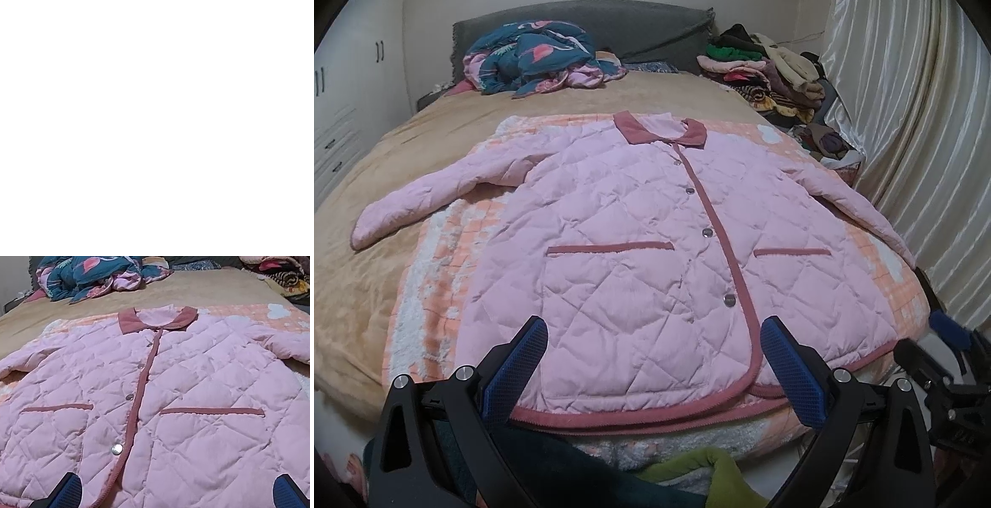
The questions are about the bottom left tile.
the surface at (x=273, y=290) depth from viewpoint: 108.3 centimeters.
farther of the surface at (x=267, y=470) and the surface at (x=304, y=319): The surface at (x=304, y=319).
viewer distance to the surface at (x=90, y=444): 29.9 centimeters.
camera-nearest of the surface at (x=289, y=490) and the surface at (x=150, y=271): The surface at (x=289, y=490).
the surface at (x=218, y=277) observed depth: 144.8 centimeters.
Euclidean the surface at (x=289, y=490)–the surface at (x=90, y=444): 26.1 centimeters.
